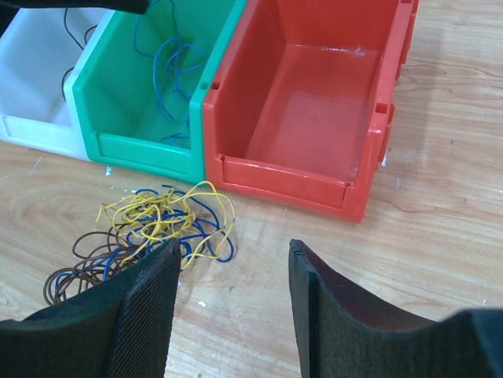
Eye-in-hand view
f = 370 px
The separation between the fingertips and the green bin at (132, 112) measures 25.0 cm.
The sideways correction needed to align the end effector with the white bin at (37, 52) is 21.5 cm left.
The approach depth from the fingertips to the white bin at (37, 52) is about 27.7 cm.
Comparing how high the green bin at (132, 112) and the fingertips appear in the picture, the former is higher.
